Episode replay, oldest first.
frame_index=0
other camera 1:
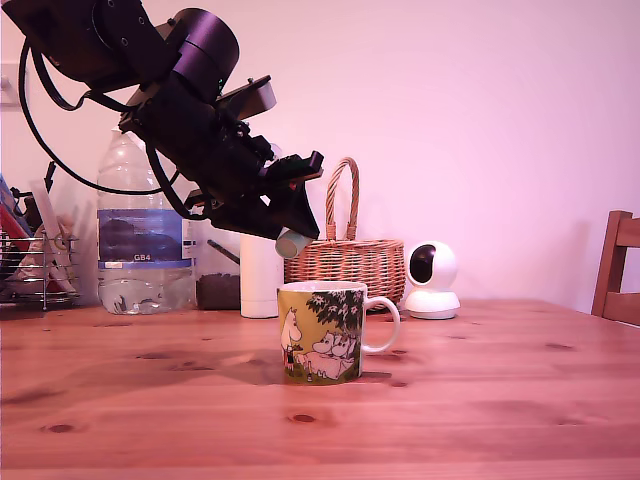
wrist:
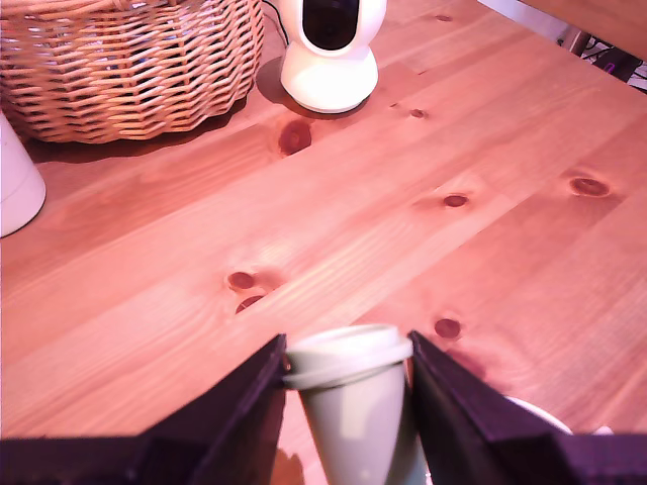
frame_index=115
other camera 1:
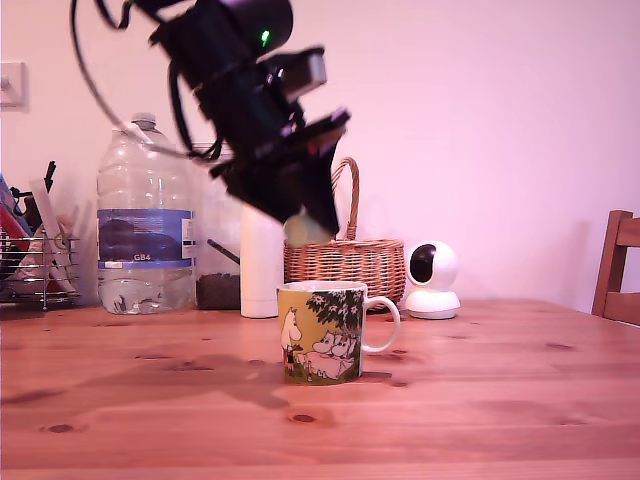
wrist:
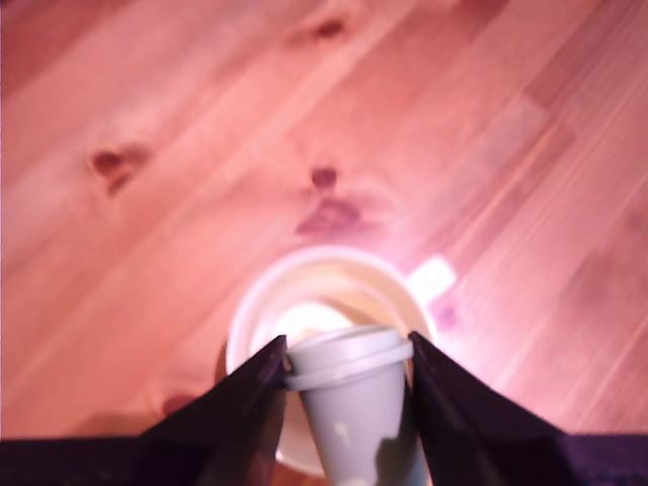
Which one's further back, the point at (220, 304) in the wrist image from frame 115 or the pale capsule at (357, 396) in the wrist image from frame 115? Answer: the point at (220, 304) in the wrist image from frame 115
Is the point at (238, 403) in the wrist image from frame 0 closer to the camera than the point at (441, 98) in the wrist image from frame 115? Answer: yep
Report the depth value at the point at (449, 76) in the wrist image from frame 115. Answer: 292mm
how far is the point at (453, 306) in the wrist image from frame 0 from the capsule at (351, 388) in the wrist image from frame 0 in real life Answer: 184mm
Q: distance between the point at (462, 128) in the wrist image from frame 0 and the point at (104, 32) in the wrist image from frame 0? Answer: 261mm
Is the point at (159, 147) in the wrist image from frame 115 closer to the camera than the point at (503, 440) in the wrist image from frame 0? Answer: nope
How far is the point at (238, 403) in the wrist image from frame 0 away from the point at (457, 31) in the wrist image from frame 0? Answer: 465mm
